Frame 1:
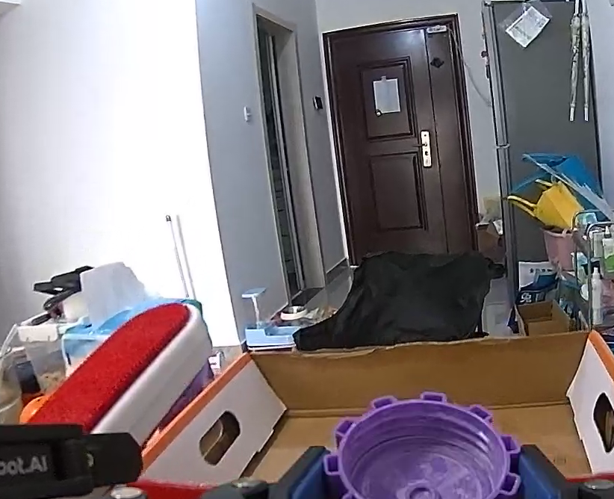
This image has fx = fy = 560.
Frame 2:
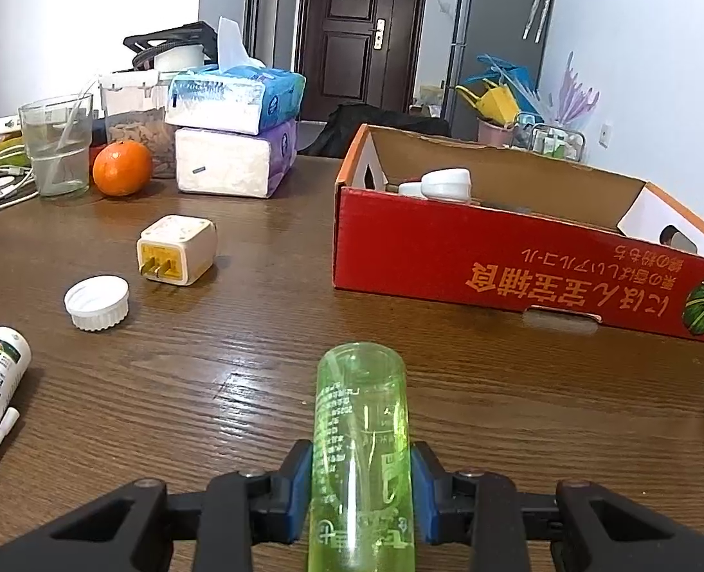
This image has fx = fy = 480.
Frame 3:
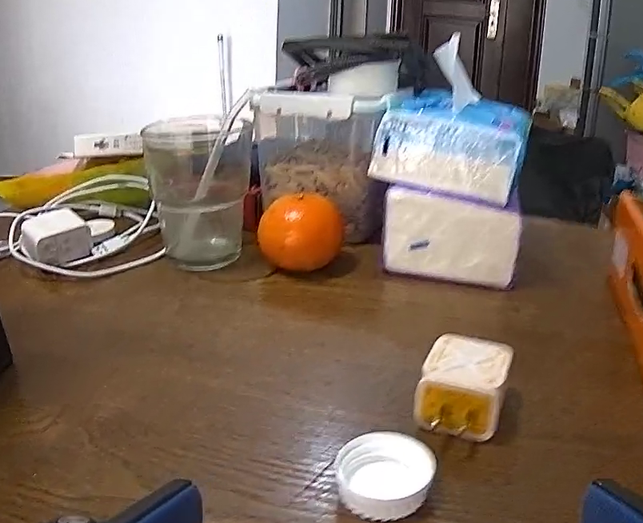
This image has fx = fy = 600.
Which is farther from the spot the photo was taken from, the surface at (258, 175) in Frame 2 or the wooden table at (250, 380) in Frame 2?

The surface at (258, 175) in Frame 2.

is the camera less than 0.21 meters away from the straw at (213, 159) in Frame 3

Nope.

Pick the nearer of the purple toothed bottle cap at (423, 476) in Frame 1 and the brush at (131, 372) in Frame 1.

The purple toothed bottle cap.

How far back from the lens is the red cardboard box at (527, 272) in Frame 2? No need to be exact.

0.3 meters.

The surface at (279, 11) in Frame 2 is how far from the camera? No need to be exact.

3.7 meters.

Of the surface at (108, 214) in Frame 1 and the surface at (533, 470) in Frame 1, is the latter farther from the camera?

Nope.

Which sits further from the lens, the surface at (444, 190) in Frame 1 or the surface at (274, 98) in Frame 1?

The surface at (444, 190) in Frame 1.

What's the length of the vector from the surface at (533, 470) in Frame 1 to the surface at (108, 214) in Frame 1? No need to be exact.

3.2 meters.

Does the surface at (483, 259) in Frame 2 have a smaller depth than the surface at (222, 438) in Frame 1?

Yep.

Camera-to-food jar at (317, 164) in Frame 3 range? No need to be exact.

0.5 meters.

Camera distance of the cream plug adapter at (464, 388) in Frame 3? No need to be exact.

0.3 meters.

